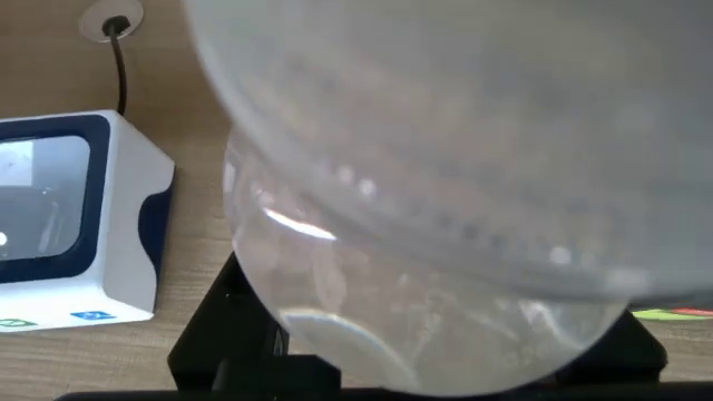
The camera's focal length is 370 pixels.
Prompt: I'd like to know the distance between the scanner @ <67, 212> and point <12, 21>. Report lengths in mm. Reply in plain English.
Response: The scanner @ <67, 212> and point <12, 21> are 286 millimeters apart.

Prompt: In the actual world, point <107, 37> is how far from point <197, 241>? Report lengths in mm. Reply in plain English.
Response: The straight-line distance between point <107, 37> and point <197, 241> is 220 millimeters.

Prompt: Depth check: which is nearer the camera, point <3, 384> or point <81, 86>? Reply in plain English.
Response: Of point <3, 384> and point <81, 86>, the lower depth value goes to point <3, 384>.

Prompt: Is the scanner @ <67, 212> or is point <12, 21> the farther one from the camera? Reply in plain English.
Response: Checking the scanner @ <67, 212> against point <12, 21>, the farther from the camera turns out to be point <12, 21>.

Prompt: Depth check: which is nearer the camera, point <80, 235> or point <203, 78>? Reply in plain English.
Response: When point <80, 235> and point <203, 78> are compared by distance to the camera, the closer is point <80, 235>.

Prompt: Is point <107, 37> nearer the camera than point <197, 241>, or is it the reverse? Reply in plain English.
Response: Checking point <107, 37> against point <197, 241>, the one with less depth is point <197, 241>.

